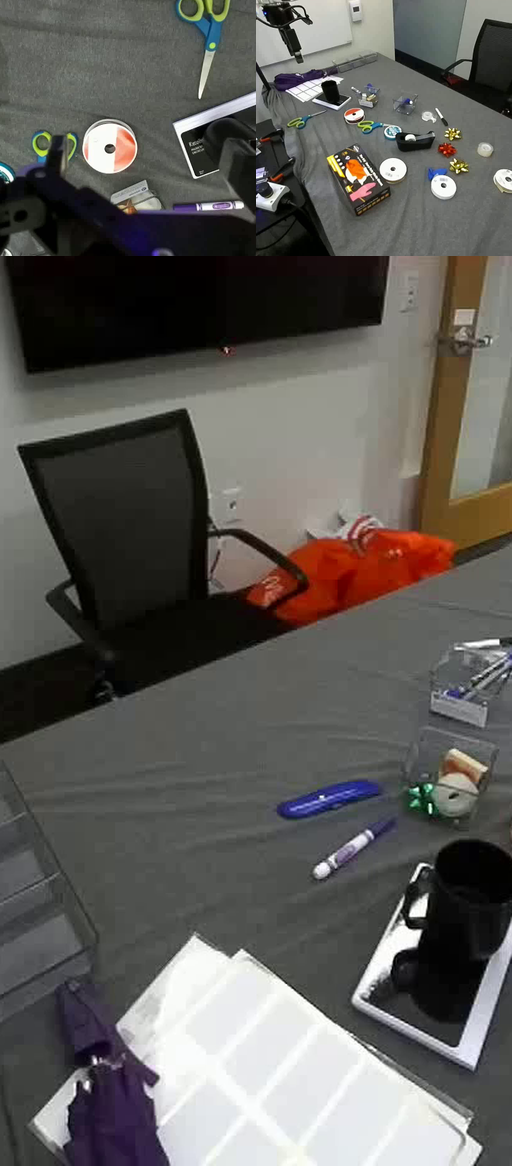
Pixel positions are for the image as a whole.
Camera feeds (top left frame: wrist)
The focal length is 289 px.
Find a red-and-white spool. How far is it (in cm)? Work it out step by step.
Location: (99, 146)
Edges: (82, 146), (137, 146)
Size in the image = 137 - 82 = 55 px
Physical size ≈ 10.2 cm
Distance = focal length · physical size / size in the image = 289 · 10.2 / 55 = 53.6 cm
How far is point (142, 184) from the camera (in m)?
0.569
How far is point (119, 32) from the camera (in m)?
0.479
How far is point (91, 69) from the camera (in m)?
0.502
